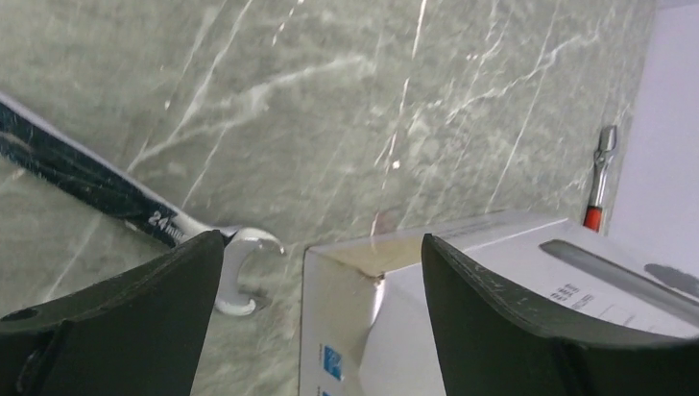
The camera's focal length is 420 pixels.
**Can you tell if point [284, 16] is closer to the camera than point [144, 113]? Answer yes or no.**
no

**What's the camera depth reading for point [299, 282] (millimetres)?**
about 252 millimeters

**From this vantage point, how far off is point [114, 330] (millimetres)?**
about 77 millimeters

